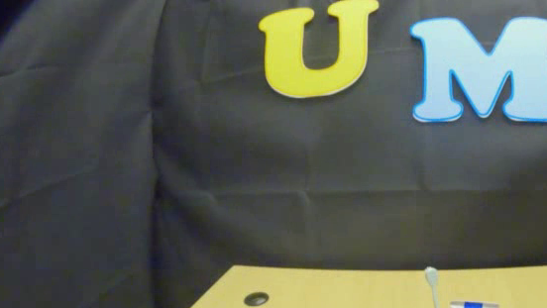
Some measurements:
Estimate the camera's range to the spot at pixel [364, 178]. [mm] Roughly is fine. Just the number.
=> 774
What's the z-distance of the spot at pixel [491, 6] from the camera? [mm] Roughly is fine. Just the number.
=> 588
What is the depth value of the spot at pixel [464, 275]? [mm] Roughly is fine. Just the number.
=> 563
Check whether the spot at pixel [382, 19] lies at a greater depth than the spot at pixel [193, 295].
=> nope
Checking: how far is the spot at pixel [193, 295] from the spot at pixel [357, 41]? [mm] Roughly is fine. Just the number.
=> 1162
